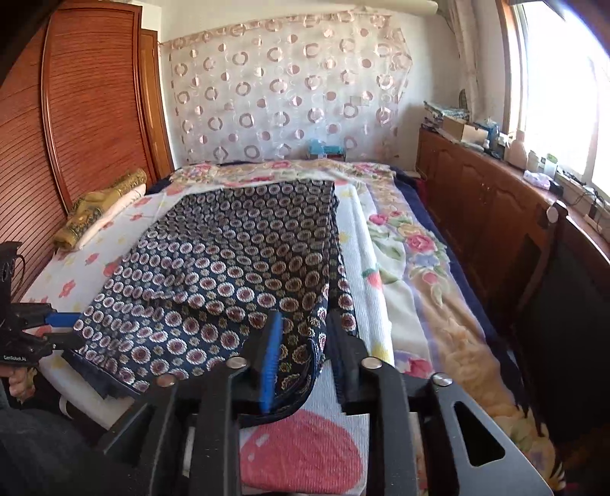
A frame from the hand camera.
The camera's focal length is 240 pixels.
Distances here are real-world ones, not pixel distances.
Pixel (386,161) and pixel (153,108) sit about 2.29 metres from each other.
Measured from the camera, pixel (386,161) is 1.97 metres away.
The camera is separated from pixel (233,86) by 1.62 metres.
